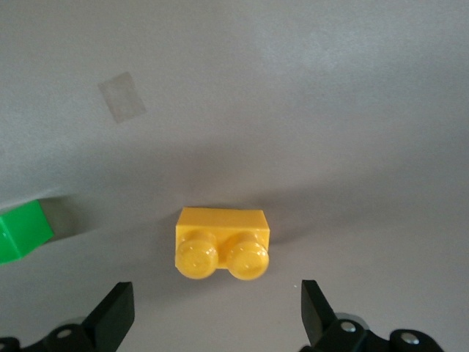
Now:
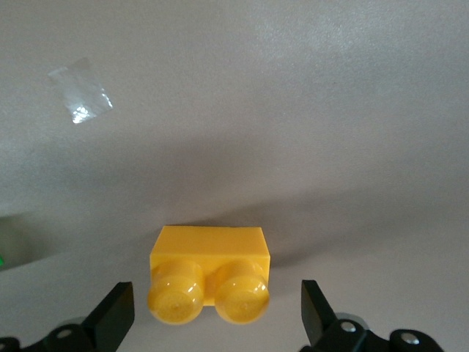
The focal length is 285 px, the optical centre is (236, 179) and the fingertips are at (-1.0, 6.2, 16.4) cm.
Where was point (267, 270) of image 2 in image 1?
[267, 241]
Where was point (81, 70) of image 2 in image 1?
[123, 81]
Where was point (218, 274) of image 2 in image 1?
[229, 242]
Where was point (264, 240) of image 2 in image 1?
[265, 219]
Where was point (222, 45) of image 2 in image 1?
[234, 64]
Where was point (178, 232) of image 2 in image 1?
[196, 211]
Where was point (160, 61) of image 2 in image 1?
[185, 76]
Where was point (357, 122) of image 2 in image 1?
[341, 126]
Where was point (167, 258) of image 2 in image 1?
[189, 229]
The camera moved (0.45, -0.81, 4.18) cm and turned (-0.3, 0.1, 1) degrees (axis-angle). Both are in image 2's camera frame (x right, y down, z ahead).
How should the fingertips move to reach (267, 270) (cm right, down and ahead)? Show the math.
Match in image 1: (267, 241)
Lens distortion: small
Corrected for the turn = (267, 241) rotated by (0.3, -0.1, -1) degrees = (268, 239)
Shift in y = 239 - 270 = -31 px
Pixels from centre = 239 - 179 = 60 px
Depth = (focal length * move down - pixels from centre * move ahead) / shift = (285 * (-0.81) - 60 * 4.18) / (-31) = (-230.85 - 250.8) / (-31) = -481.65 / (-31) = 15.5 cm
Right of the camera = (x - centre x) * depth / focal length = (267 - 236) * 15.5 / 285 = 1.7 cm
Down from the camera = (y - centre y) * depth / focal length = (270 - 179) * 15.5 / 285 = 4.9 cm
Offset = (right, down, depth) - fingertips = (1.7, 4.9, 15.5) - (-1.0, 6.2, 16.4) = (2.7, -1.3, -0.9) cm
If I closed now, would that point be between the fingertips? maybe
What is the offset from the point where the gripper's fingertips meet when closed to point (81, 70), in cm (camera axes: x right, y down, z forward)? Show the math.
Match in image 1: (123, 81)
Lens distortion: small
Corrected for the turn = (123, 81) rotated by (0.3, -0.1, -1) degrees = (121, 81)
Shift in x = 121 - 81 = 40 px
Pixels from centre = 121 - 236 = -115 px
Depth = (focal length * move right - pixels from centre * move ahead) / shift = (285 * 0.45 - (-115) * 4.18) / 40 = (128.25 - (-480.7)) / 40 = 608.95 / 40 = 15.2 cm
Right of the camera ~ -8.4 cm
Down from the camera ~ -5.9 cm
Offset = (right, down, depth) - fingertips = (-8.4, -5.9, 15.2) - (-1.0, 6.2, 16.4) = (-7.4, -12.1, -1.2) cm
If I closed now, would that point be between the fingertips? no
